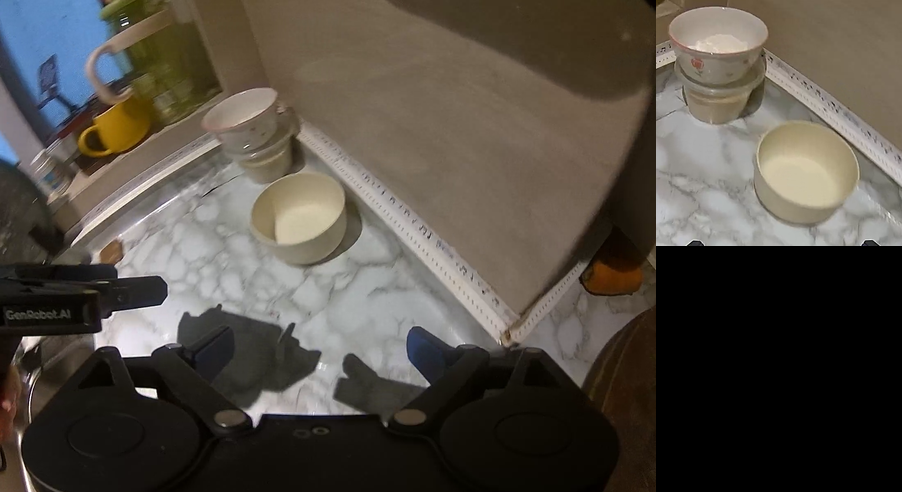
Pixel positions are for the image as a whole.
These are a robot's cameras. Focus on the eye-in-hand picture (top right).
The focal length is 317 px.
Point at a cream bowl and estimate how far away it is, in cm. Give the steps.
Location: (805, 172)
Edge pixels: (768, 211), (834, 132)
Apparent size = sqrt((834 - 768)^2 + (211 - 132)^2) = 103 px
Actual size: about 11.8 cm
Depth = focal length * actual size / apparent size = 317 * 11.8 / 103 = 36.3 cm
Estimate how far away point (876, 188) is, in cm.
38.2
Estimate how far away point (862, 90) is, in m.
0.341
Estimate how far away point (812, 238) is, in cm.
34.0
